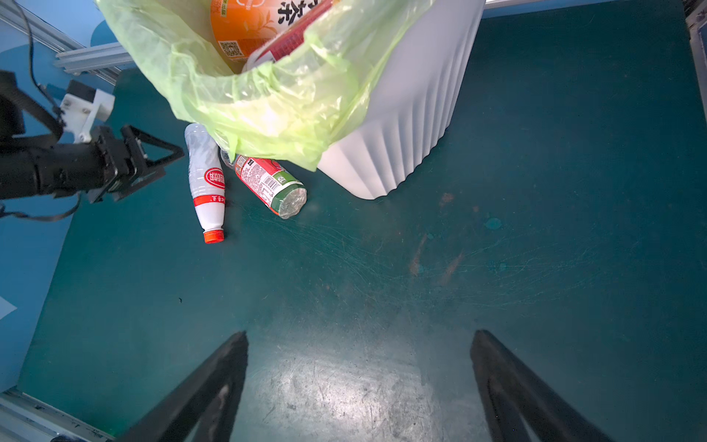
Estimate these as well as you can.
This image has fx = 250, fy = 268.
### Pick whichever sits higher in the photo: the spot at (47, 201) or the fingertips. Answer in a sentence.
In the photo, the spot at (47, 201) appears higher than the fingertips.

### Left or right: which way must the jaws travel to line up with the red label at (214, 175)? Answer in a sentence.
To bring the tool in line with the red label at (214, 175), nudge it left.

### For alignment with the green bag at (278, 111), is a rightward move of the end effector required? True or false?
False.

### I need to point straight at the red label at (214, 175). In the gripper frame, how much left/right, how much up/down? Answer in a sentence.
The in-plane displacement from the gripper axis to the red label at (214, 175) amounts to 247 mm to the left and 71 mm down.

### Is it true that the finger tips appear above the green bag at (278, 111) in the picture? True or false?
False.

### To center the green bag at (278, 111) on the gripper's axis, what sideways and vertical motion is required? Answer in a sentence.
Aligning the claw with the green bag at (278, 111) in the gripper's own frame takes 31 mm to the left and 73 mm up.

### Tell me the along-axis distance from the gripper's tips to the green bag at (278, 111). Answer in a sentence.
Along the tool axis, the green bag at (278, 111) sits beyond the tool tip by 46 mm.

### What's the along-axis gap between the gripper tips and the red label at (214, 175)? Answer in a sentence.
The axial distance from the jaws to the red label at (214, 175) is 355 mm.

